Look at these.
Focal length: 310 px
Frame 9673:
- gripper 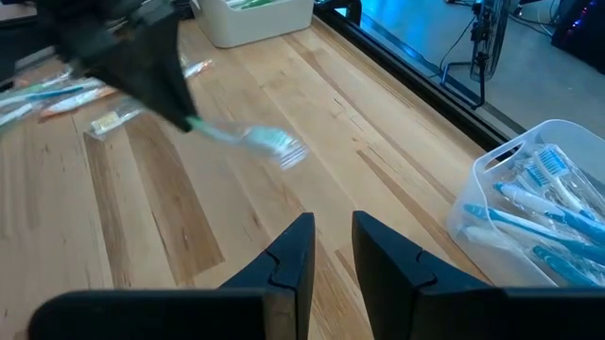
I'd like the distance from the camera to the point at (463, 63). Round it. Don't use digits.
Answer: Seventy-nine inches.
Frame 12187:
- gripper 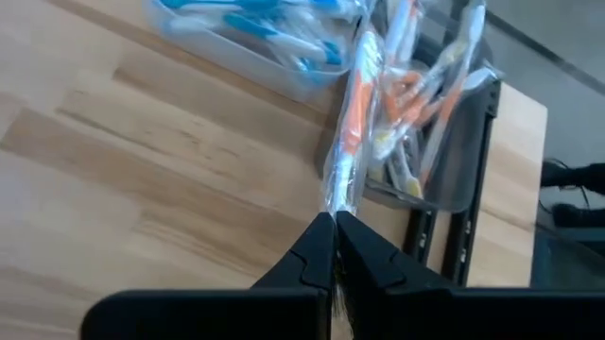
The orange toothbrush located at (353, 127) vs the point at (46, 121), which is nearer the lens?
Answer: The orange toothbrush located at (353, 127).
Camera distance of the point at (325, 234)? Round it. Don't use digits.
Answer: Three inches.
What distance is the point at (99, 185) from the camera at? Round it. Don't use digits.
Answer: Ten inches.
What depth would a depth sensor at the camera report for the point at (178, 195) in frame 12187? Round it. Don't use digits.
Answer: Eleven inches.
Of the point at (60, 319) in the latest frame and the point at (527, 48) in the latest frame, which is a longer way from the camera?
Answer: The point at (527, 48) in the latest frame.
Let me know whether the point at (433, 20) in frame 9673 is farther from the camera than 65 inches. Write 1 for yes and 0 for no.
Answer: 1
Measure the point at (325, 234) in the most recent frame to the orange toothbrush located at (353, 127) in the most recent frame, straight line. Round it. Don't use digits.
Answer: Three inches.
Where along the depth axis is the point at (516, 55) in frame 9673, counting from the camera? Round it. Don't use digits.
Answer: Eighty-six inches.
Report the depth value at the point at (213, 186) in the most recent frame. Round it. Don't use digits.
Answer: Eleven inches.
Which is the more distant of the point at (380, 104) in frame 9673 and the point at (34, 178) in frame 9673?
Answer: The point at (380, 104) in frame 9673.
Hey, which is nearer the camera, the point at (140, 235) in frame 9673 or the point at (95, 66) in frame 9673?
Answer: The point at (95, 66) in frame 9673.
